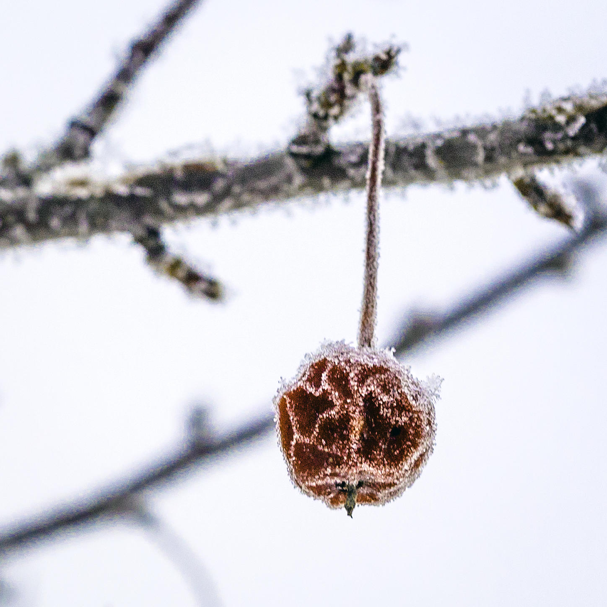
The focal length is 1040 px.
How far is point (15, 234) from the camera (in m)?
0.13
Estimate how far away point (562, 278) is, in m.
0.15
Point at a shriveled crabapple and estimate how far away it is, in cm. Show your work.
Position in the image: (359, 399)
Endpoints: (349, 514), (374, 80)
Size in pixels = √((374 − 349)² + (514 − 80)²) = 435 px
Physical size ≈ 4.9 cm
Depth = focal length × physical size / size in pixels = 1040 × 4.9 / 435 = 11.7 cm
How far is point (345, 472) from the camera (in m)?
0.12
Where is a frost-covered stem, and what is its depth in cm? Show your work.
Position in the image: (372, 221)
Endpoints: (367, 347), (376, 83)
Size in pixels = √((376 − 367)² + (347 − 83)²) = 264 px
Physical size ≈ 2.9 cm
Depth = focal length × physical size / size in pixels = 1040 × 2.9 / 264 = 11.4 cm
